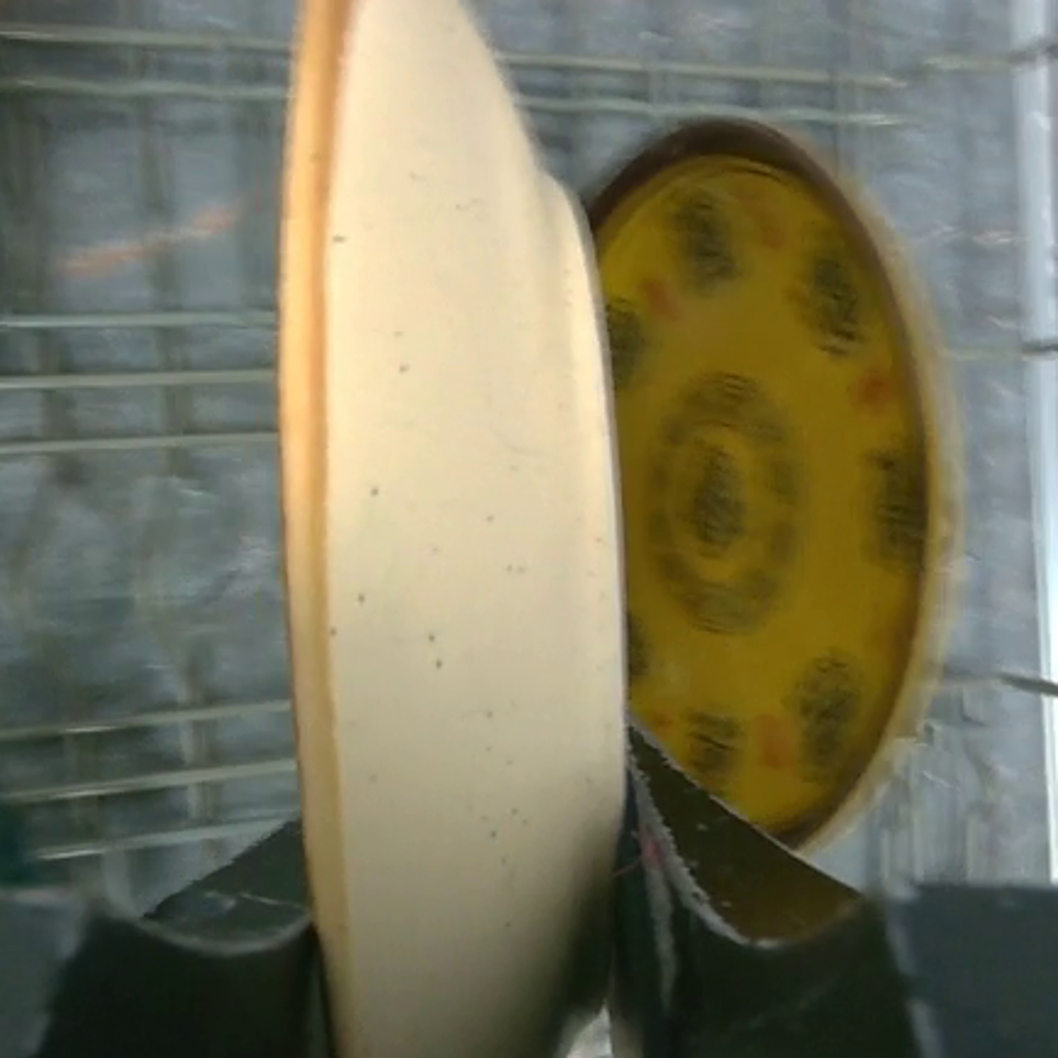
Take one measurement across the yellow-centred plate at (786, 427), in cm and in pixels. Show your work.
Physical span ≈ 12.5 cm
Edge pixels: (755, 124), (813, 841)
Span in pixels = √((813 − 755)² + (841 − 124)²) = 719 px
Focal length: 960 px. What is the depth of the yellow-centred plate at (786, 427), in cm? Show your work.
Distance from the camera = focal length × physical span ÷ span in pixels = 960 × 12.5 ÷ 719 = 16.7 cm
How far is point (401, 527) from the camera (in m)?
0.066
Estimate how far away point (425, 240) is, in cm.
6.8
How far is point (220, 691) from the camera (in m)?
0.251
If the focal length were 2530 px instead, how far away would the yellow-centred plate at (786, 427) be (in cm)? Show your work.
Distance from the camera = focal length × physical span ÷ span in pixels = 2530 × 12.5 ÷ 719 = 44.0 cm
